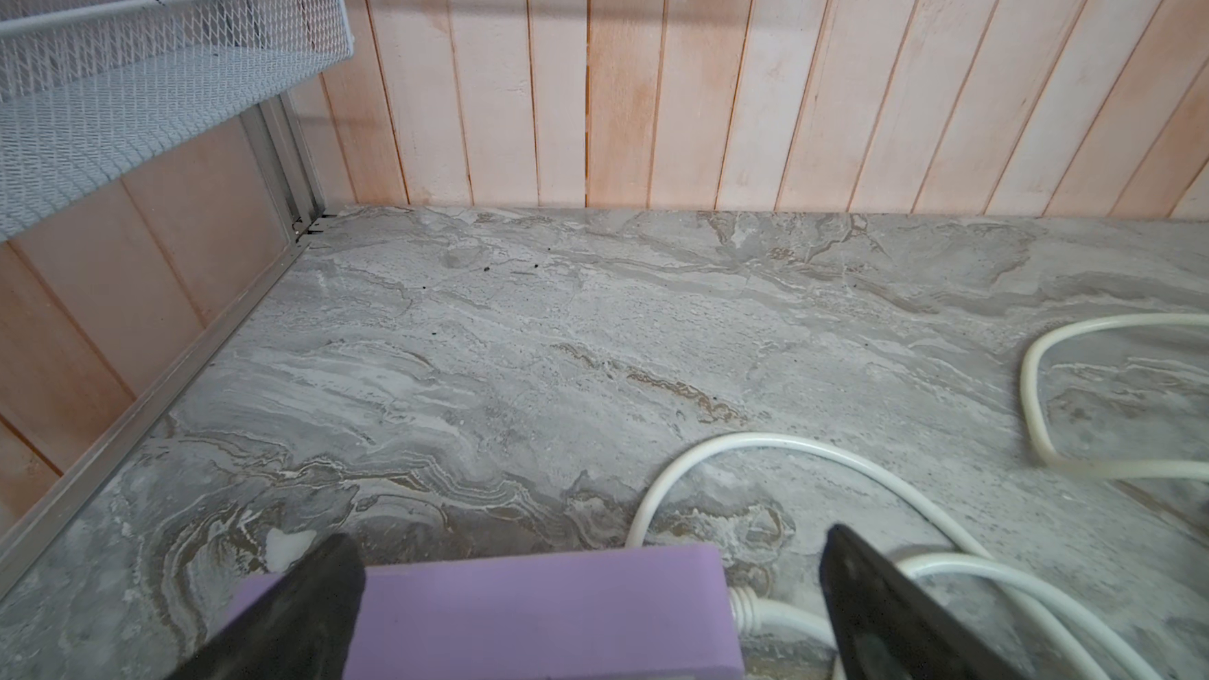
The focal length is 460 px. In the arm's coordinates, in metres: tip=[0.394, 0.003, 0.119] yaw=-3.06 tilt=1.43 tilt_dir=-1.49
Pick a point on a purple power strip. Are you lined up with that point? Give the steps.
Purple power strip: at (601, 619)
Spot straight below the gripper: (591, 677)
Gap right in the picture ≈ 0.003 m
Gap up in the picture ≈ 0.014 m
Picture right, in the arm's axes = (cos(yaw), sin(yaw)) = (cos(-3.06), sin(-3.06)) = (-0.997, -0.082)
Picture up, in the arm's axes = (-sin(yaw), cos(yaw)) = (0.082, -0.997)
Move = gap right × picture right + gap up × picture up = 0.003 × (-0.997, -0.082) + 0.014 × (0.082, -0.997) = (-0.002, -0.014) m
Target = tip + move = (0.394, 0.003) + (-0.002, -0.014) = (0.392, -0.011) m
Distance to move = √((-0.002)² + (-0.014)²) = 0.014 m
Lined up (within 0.02 m)? 0.014 < 0.02, so yes
